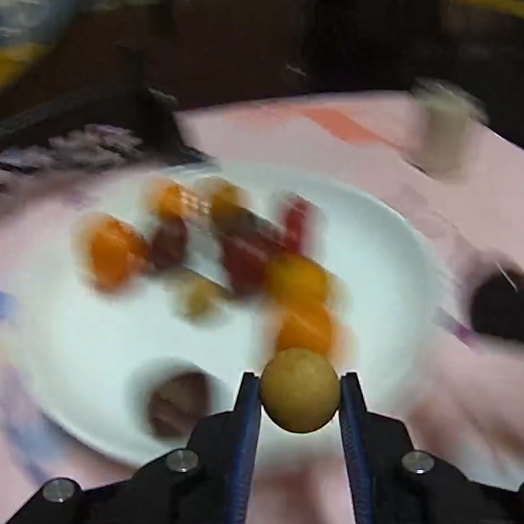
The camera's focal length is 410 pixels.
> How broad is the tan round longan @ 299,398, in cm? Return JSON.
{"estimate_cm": 2.3}
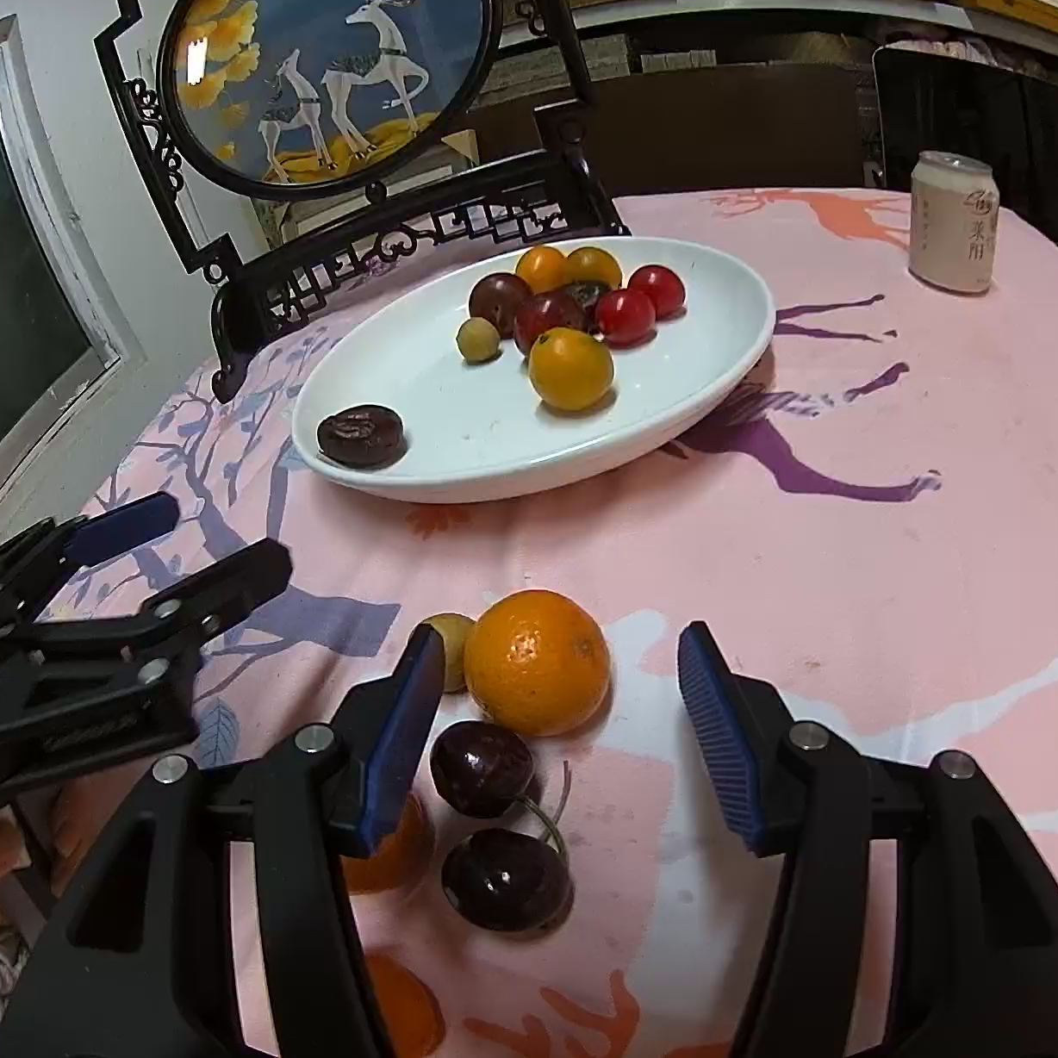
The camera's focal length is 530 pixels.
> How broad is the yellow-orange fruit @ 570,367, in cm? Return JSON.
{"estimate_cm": 3.8}
